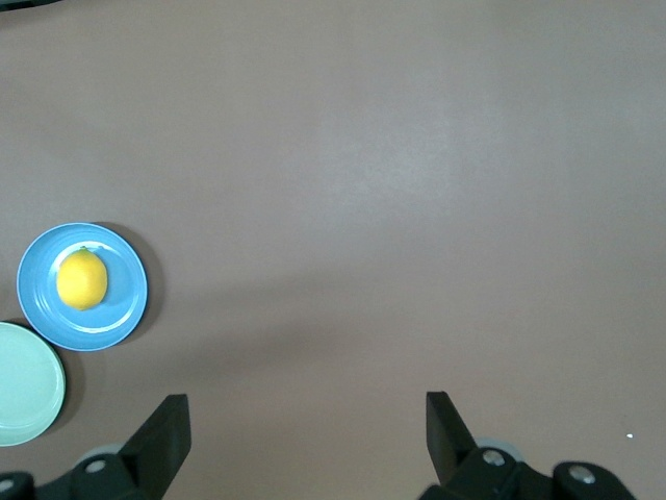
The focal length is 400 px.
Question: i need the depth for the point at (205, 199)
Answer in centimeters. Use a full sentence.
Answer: The distance from the camera to the point at (205, 199) is 61.9 centimeters.

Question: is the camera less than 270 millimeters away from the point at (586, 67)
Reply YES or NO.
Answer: NO

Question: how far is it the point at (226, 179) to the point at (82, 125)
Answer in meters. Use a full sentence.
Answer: The point at (82, 125) lies at a distance from the point at (226, 179) of about 0.235 meters.

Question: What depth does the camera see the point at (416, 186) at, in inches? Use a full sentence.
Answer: The camera is separated from the point at (416, 186) by 24.2 inches.

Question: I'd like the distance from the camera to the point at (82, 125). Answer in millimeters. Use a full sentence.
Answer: From the lens, the point at (82, 125) is about 611 millimeters away.

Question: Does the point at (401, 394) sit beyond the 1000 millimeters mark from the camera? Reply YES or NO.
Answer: NO

